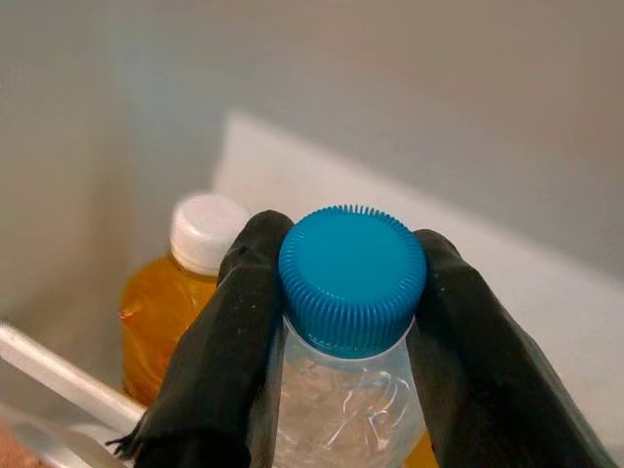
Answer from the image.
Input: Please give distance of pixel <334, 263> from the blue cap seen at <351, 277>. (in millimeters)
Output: Somewhere around 4 mm.
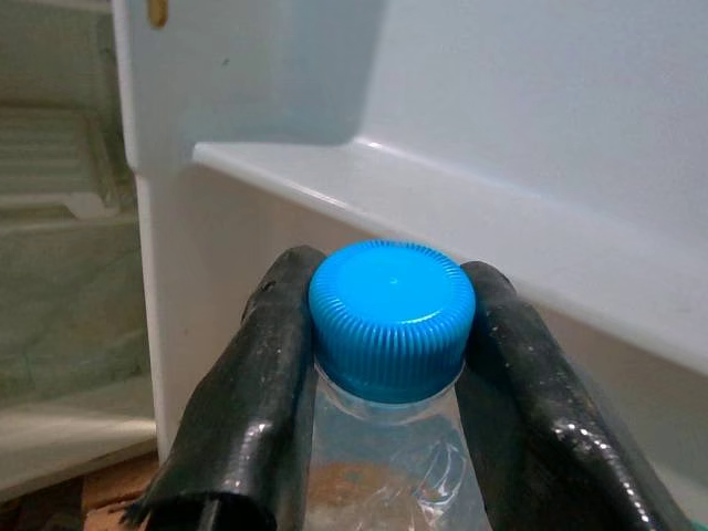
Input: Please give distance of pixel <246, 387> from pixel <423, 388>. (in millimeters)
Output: Somewhere around 31 mm.
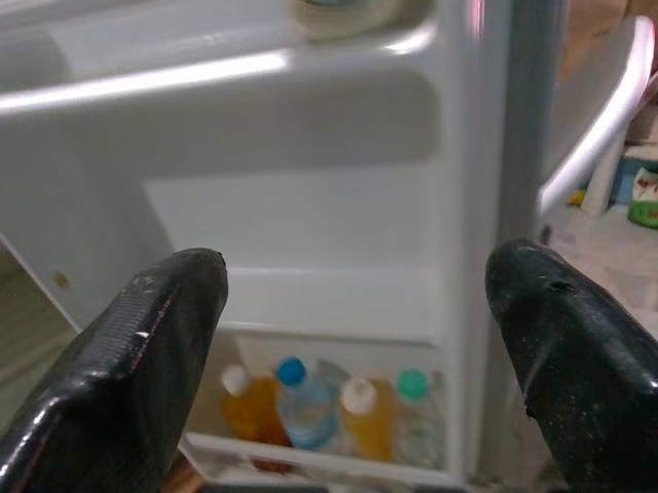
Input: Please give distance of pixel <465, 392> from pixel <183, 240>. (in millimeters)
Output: Somewhere around 316 mm.
